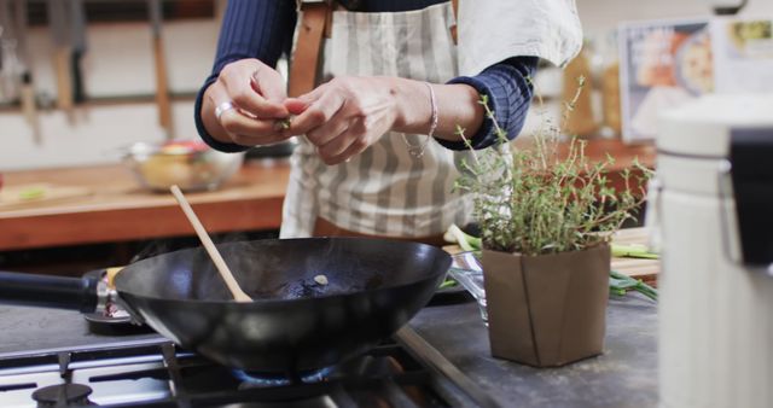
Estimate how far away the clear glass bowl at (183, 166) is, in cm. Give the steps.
Edges: (123, 159), (243, 159)
True span across the view ~ 28.3 cm
Apparent span = 243 - 123 = 120 px
Focal length ~ 900 px
Distance = focal length * true span / apparent span = 900 * 28.3 / 120 = 212.2 cm
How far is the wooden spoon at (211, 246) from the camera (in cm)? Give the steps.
Edges: (170, 188), (244, 302)
True span across the view ~ 13.3 cm
Apparent span = sqrt((244 - 170)**2 + (302 - 188)**2) = 136 px
Distance = focal length * true span / apparent span = 900 * 13.3 / 136 = 88.0 cm
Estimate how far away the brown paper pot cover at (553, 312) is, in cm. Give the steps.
Edges: (486, 302), (607, 302)
True span across the view ~ 11.1 cm
Apparent span = 607 - 486 = 121 px
Distance = focal length * true span / apparent span = 900 * 11.1 / 121 = 82.6 cm
